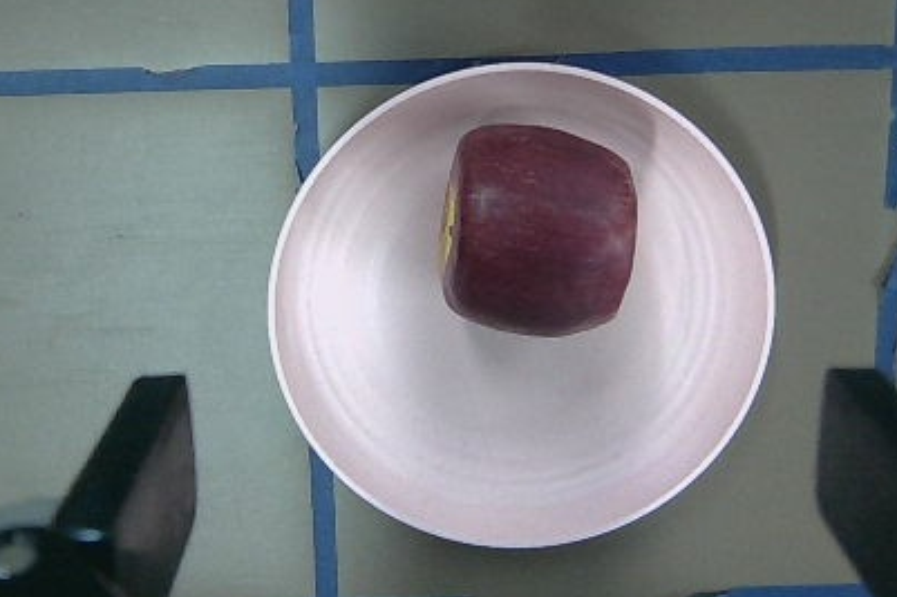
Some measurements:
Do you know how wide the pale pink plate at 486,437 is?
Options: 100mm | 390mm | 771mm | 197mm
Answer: 197mm
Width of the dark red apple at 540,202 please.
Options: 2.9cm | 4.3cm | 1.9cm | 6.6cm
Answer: 6.6cm
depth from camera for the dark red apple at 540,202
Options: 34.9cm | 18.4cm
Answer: 34.9cm
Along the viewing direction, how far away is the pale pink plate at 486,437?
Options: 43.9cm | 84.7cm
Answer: 43.9cm
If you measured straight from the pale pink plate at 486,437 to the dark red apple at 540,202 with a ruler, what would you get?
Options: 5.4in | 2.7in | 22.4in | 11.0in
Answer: 5.4in
